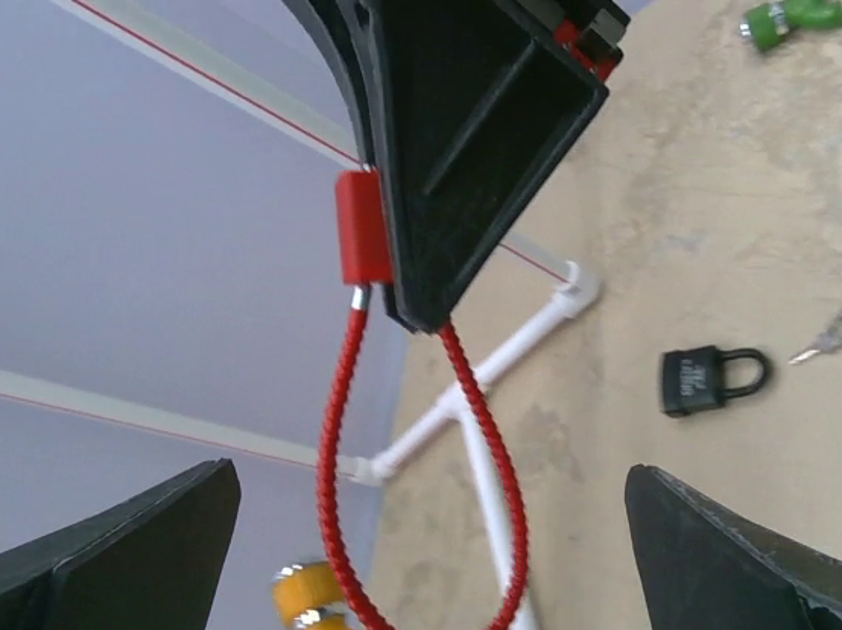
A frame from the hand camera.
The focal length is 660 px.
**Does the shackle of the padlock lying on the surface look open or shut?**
It looks shut.

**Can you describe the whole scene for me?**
Black gripper fingers hold something with a red loop, above a worn beige surface. A padlock, a pointed metal tip and a green piece with a metal end are on the right, and a yellow piece with metal bands is at the lower left. White pipes run along the edge of the surface beside pale bluish-grey panels.

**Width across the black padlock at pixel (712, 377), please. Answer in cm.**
5.3 cm

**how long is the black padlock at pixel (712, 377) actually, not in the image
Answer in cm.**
8.8 cm

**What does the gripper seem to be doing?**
It seems to be holding up or moving an object with a cable loop.

